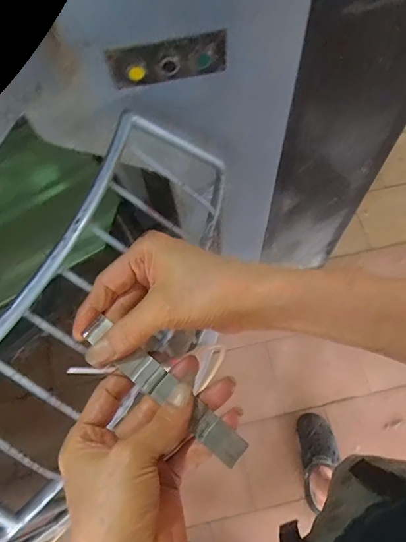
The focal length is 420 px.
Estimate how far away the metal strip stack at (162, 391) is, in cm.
29.4
